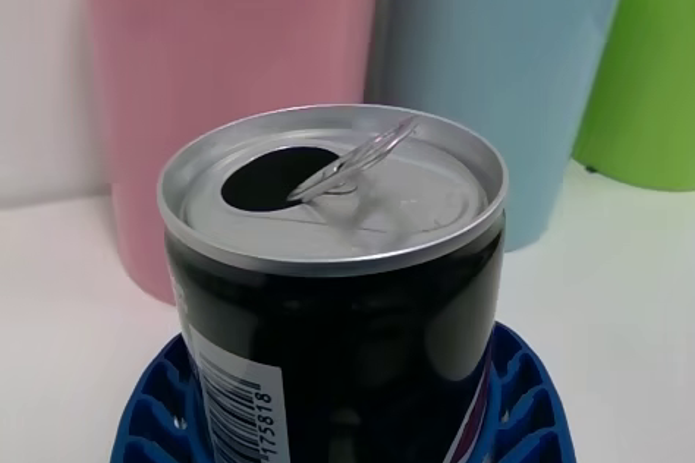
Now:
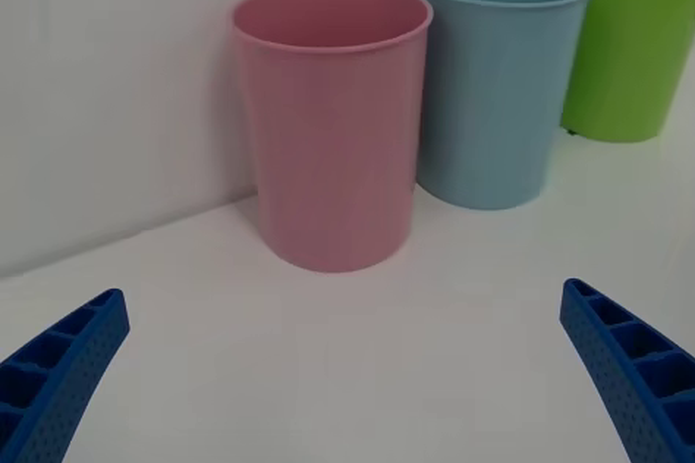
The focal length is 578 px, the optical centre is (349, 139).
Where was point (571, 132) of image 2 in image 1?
[590, 169]
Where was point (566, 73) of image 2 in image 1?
[593, 56]
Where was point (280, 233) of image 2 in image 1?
[129, 237]
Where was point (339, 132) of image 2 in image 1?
[210, 68]
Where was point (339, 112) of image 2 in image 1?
[209, 29]
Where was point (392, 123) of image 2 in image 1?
[303, 70]
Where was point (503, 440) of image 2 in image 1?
out of view
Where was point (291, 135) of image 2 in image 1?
[134, 65]
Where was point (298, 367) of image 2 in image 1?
out of view
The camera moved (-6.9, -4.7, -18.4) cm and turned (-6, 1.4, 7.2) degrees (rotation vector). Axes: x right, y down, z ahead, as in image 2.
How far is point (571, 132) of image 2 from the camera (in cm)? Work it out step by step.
Same point in image 1: (590, 169)
Lens distortion: small
Without the rotation = (590, 169) rotated by (6, -1.4, -7.2) degrees = (572, 79)
Parallax in y = 79 - 132 = -53 px
Pixels from centre = 79 - 139 = -60 px
Depth = (focal length × move down - pixels from centre × move ahead) / parallax = (578 × (-4.7) - (-60) × (-18.4)) / (-53) = (-2716.6 - 1104) / (-53) = -3820.6 / (-53) = 72.1 cm
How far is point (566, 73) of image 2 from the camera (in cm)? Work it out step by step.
Same point in image 1: (593, 56)
Lens distortion: small
Without the rotation = (593, 56) rotated by (6, -1.4, -7.2) degrees = (566, -35)
Parallax in y = -35 - 73 = -108 px
Pixels from centre = -35 - 139 = -174 px
Depth = (focal length × move down - pixels from centre × move ahead) / parallax = (578 × (-4.7) - (-174) × (-18.4)) / (-108) = (-2716.6 - 3201.6) / (-108) = -5918.2 / (-108) = 54.8 cm
